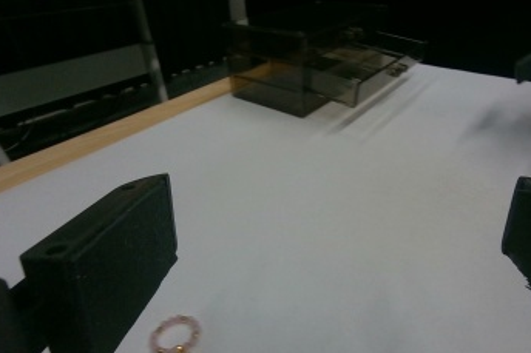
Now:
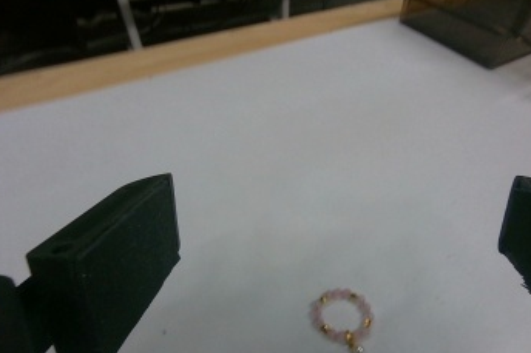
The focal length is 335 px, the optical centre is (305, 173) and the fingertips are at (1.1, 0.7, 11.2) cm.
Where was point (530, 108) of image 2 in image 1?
[334, 139]
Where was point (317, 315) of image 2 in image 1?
[154, 342]
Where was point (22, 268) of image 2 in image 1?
out of view
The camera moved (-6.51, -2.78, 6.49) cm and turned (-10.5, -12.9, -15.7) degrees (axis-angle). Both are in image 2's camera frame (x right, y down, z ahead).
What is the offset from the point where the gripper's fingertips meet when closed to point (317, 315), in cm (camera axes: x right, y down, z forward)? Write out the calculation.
Same point in image 1: (154, 342)
Lens distortion: small
Corrected for the turn = (154, 342) rotated by (10.5, 12.9, 15.7) degrees = (217, 231)
Parallax in x = 217 - 317 = -100 px
Pixels from centre = 217 - 305 = -88 px
Depth = (focal length × move right - pixels from centre × move ahead) / parallax = (335 × (-6.51) - (-88) × 6.49) / (-100) = (-2180.85 - (-571.12)) / (-100) = -1609.73 / (-100) = 16.1 cm
Right of the camera = (x - centre x) × depth / focal length = (317 - 305) × 16.1 / 335 = 0.6 cm
Down from the camera = (y - centre y) × depth / focal length = (315 - 173) × 16.1 / 335 = 6.8 cm
From the fingertips = (right, down, depth) - fingertips = (0.6, 6.8, 16.1) - (1.1, 0.7, 11.2) = (-0.5, 6.1, 4.9) cm
If I closed now, would that point be between the fingertips? no
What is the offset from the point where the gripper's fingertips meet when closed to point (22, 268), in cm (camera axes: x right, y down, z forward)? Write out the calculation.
Same point in image 1: out of view, so can't triangulate
Depth ≈ 16.5 cm
Right of the camera ≈ -14.1 cm
Down from the camera ≈ 4.8 cm
From the fingertips = (right, down, depth) - fingertips = (-14.1, 4.8, 16.5) - (1.1, 0.7, 11.2) = (-15.2, 4.1, 5.3) cm
If I closed now, would that point be between the fingertips? no
